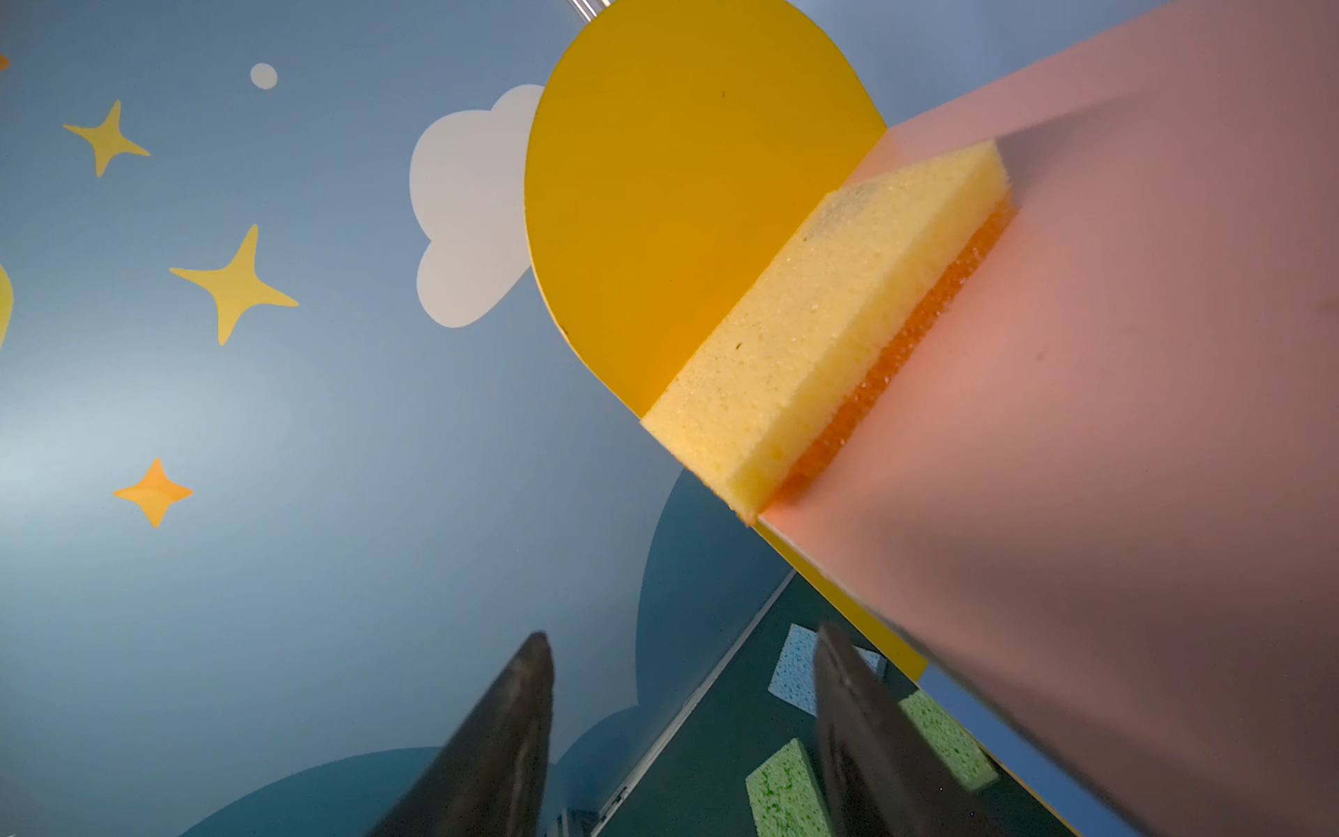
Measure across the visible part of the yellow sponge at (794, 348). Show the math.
Actual size ≈ 12.0 cm
Endpoints: (695, 473), (949, 153)
Apparent size = √((949 - 695)² + (473 - 153)²) = 409 px
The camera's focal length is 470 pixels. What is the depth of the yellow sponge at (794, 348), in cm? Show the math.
Distance from the camera = focal length × actual size / apparent size = 470 × 12.0 / 409 = 13.8 cm
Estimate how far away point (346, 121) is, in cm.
46.8
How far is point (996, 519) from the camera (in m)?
0.08
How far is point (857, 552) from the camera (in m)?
0.10
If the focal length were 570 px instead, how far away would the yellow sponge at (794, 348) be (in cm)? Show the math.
Distance from the camera = focal length × actual size / apparent size = 570 × 12.0 / 409 = 16.7 cm
